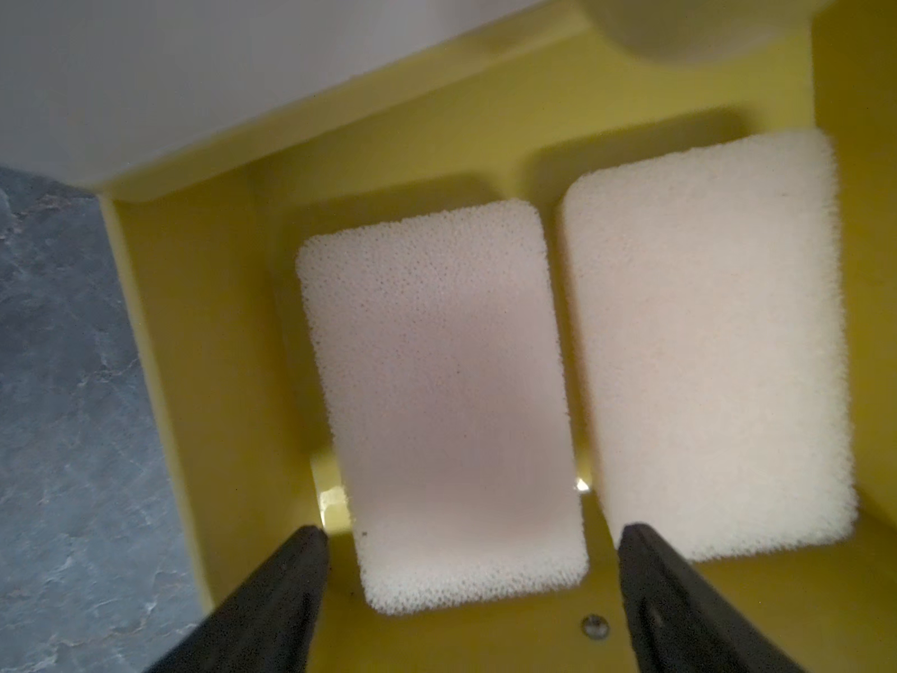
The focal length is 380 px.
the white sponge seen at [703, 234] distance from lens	10.4 cm
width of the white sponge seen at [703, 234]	7.2 cm
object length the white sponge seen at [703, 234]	11.1 cm
